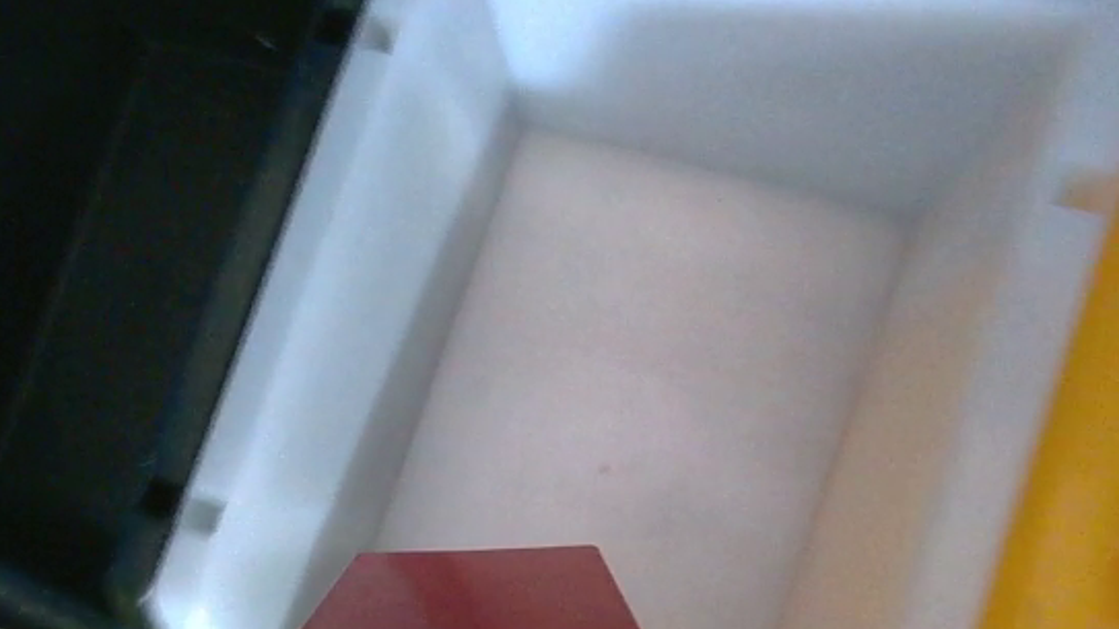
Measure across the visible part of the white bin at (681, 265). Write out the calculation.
Physical span ≈ 12.1 cm
Edges: (260, 301), (1057, 365)
Span in the image = sqrt((1057 - 260)^2 + (365 - 301)^2) = 800 px
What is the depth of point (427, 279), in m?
0.18
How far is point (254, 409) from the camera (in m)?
0.14
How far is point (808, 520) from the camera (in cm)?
18.6
